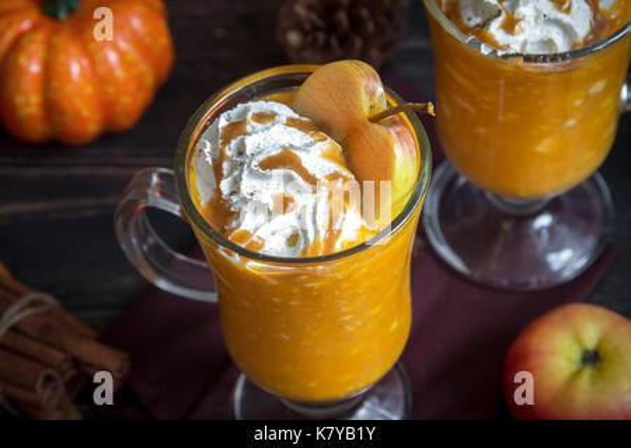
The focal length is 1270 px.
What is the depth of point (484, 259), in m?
0.535
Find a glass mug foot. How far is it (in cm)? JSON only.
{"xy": [516, 231], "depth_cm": 54.9}
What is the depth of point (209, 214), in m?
0.392
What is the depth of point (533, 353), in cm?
46.7
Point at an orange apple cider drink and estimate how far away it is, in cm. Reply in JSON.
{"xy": [310, 294], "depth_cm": 39.1}
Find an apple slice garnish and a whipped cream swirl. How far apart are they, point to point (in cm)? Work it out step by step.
Apple slice garnish: pixel (363, 128), depth ≈ 38.5 cm
Whipped cream swirl: pixel (275, 179), depth ≈ 38.3 cm
Difference in the image plane ≈ 3.1 cm
Depth difference = 38.5 − 38.3 = 0.2 cm
Straight-line distance = √(difference in the image plane² + depth difference²) = √(3.1² + 0.2²) = 3.1 cm
